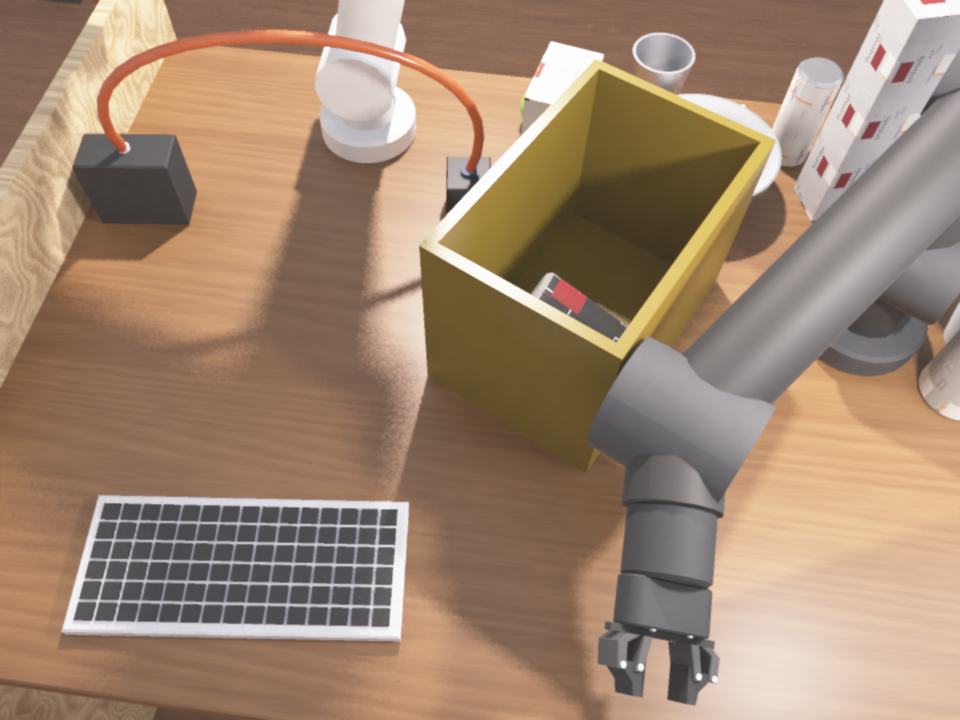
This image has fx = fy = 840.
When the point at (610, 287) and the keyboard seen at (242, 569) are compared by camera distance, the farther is the point at (610, 287).
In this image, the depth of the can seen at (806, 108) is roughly 99.8 cm.
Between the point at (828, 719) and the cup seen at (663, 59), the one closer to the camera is the point at (828, 719).
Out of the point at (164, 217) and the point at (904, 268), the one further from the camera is the point at (164, 217).
